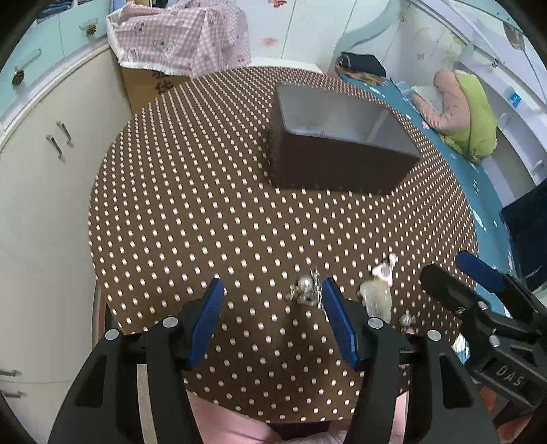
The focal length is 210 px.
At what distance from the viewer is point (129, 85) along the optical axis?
0.657 meters

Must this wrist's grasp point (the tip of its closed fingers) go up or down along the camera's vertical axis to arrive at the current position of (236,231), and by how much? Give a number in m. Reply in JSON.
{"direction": "up", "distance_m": 0.033}

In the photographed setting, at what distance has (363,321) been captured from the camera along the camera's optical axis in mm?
78

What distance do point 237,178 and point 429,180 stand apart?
28.3cm

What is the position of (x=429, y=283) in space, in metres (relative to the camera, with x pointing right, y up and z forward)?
(0.096, -0.033, 0.102)

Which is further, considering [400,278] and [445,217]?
[445,217]

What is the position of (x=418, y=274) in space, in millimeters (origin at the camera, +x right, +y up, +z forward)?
(150, -47, 179)

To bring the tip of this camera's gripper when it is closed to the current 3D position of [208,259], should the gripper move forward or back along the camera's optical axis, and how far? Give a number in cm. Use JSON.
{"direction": "forward", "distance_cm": 2.9}

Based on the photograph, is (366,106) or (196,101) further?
(196,101)

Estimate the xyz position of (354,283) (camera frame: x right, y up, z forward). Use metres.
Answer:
(0.068, -0.046, 0.167)

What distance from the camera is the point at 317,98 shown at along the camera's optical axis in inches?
6.95

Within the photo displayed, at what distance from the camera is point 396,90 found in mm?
1195

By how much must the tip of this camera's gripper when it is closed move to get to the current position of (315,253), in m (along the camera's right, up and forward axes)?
(0.034, 0.014, 0.044)

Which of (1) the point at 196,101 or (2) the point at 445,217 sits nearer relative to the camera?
(2) the point at 445,217

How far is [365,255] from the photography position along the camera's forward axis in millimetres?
181

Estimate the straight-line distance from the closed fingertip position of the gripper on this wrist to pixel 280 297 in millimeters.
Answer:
31

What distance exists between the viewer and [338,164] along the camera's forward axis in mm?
172

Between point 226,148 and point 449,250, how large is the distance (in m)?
0.302

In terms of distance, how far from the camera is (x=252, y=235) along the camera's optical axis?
17.5 centimetres

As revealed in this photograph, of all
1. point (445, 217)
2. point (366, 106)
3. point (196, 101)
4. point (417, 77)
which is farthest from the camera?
point (417, 77)

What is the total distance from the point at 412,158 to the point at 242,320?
0.207 m

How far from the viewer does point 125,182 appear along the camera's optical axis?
0.589ft

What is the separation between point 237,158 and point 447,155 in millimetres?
1314

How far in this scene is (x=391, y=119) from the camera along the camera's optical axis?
0.189 m

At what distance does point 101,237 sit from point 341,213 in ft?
0.770

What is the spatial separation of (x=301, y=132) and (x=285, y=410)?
0.679 ft

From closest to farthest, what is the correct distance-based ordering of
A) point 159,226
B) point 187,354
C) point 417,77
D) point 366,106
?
point 187,354 → point 159,226 → point 366,106 → point 417,77
